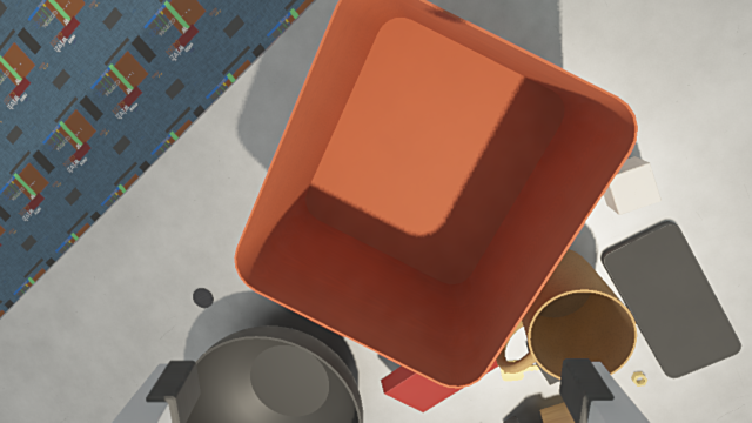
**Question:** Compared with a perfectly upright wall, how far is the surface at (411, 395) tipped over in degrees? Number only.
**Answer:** 59

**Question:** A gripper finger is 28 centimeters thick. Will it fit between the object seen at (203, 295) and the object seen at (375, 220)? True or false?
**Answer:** false

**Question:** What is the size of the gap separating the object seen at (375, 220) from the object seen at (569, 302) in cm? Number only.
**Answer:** 3

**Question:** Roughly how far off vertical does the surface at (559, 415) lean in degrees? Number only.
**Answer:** 0

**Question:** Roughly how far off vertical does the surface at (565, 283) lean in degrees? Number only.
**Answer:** 0

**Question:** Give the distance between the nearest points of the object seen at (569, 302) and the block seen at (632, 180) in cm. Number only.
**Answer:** 5

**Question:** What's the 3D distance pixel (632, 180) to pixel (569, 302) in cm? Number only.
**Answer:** 14

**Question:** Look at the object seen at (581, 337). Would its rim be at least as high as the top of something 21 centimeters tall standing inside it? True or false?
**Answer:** false

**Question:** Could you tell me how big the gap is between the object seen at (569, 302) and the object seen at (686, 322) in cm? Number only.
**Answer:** 1

